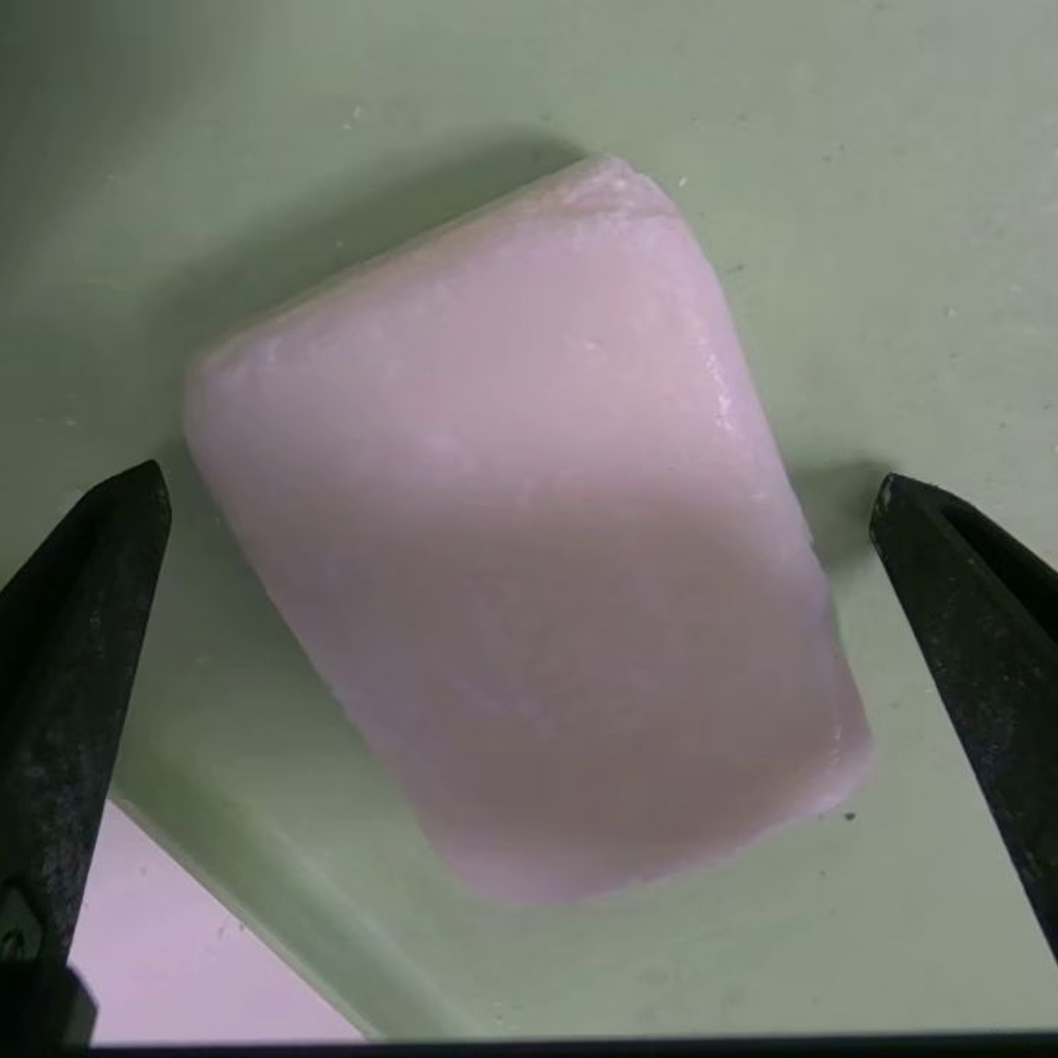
the white block camera distance	0.102 metres
the white block width (real)	0.058 metres
